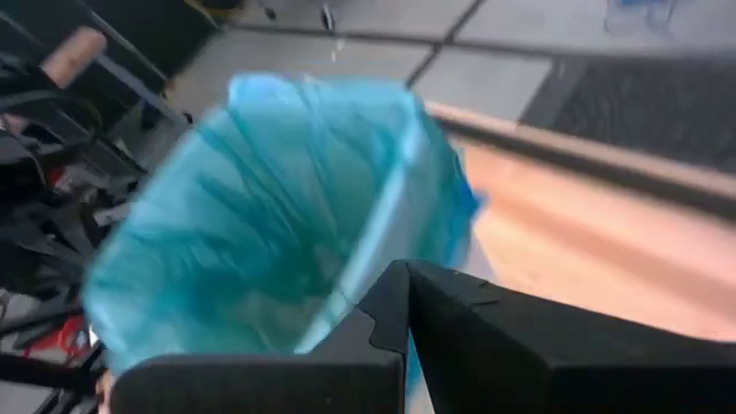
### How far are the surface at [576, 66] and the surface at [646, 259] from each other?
554 millimeters

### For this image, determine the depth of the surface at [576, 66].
755 millimeters

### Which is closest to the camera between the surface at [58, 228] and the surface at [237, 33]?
the surface at [58, 228]

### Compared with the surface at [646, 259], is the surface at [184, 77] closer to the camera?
no

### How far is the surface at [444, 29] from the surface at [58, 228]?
2177 millimeters

